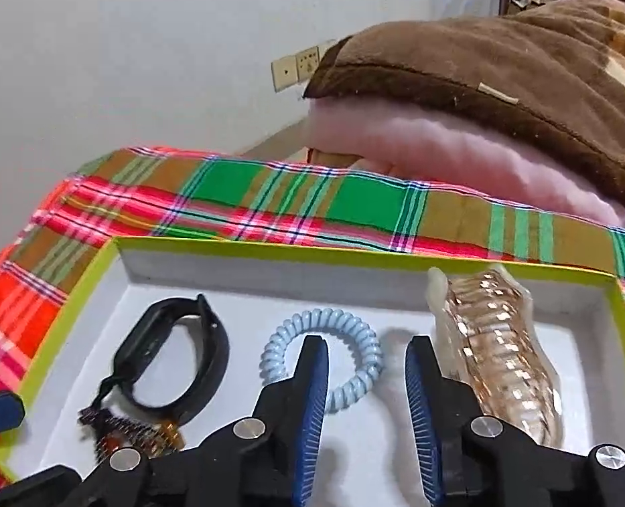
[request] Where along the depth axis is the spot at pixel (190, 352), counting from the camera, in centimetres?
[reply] 20.2 cm
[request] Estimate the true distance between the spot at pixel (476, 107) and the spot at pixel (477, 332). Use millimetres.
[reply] 266 mm
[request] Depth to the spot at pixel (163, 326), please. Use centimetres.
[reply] 20.2 cm
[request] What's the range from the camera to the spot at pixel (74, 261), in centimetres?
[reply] 26.6 cm
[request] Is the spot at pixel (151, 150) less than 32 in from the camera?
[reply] yes
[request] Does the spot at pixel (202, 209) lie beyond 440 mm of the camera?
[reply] no
